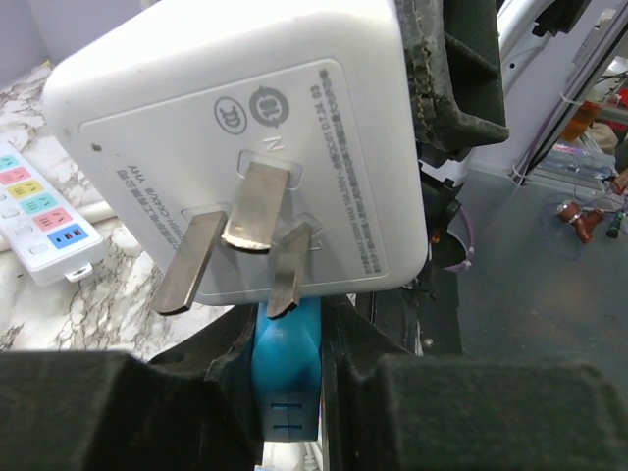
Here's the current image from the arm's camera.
lens-to-point at (567, 178) distance: 85.5 centimeters
estimated depth of the point at (593, 342): 55.7 centimeters
more remote of the point at (51, 238) and the point at (224, 356): the point at (51, 238)
distant one of the point at (467, 79), the point at (191, 287): the point at (467, 79)
the point at (376, 75) depth from viewpoint: 5.1 centimeters
the point at (376, 75)–the point at (51, 238) distance: 49.1 centimeters
